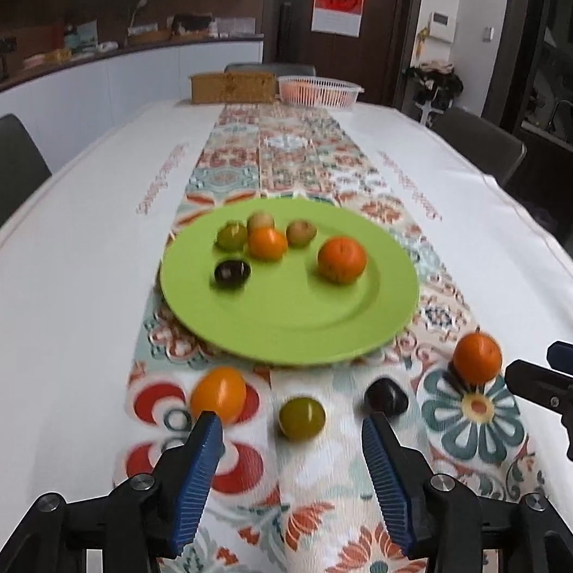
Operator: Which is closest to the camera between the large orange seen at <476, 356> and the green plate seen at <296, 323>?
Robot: The large orange, I think.
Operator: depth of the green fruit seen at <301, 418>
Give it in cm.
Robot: 18.1cm, roughly.
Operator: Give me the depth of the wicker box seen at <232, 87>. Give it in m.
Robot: Somewhere near 0.769m.
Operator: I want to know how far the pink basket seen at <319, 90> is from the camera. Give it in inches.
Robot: About 30.8in.
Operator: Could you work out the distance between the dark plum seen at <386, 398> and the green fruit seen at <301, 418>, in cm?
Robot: About 5.5cm.
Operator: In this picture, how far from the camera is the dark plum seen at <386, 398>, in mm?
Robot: About 195mm from the camera.
